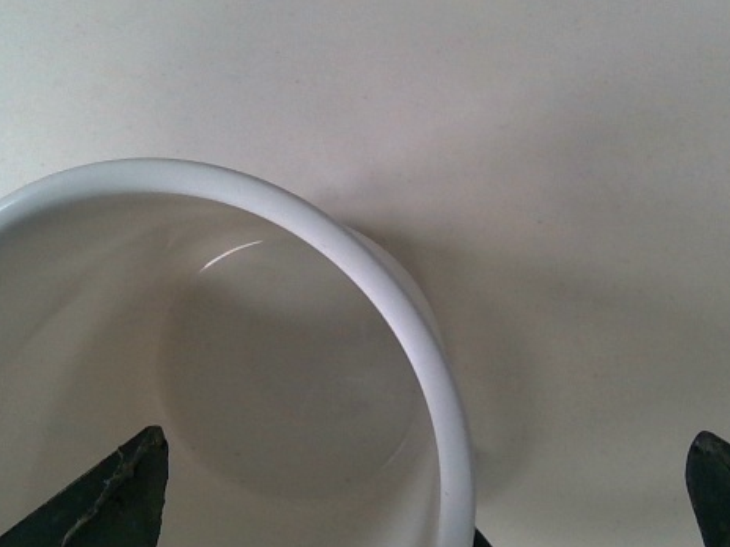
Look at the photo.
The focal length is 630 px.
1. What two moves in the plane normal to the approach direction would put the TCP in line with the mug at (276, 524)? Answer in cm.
left 3.5 centimetres / down 6.4 centimetres
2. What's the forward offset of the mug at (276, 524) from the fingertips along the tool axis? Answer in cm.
roughly 4.0 centimetres
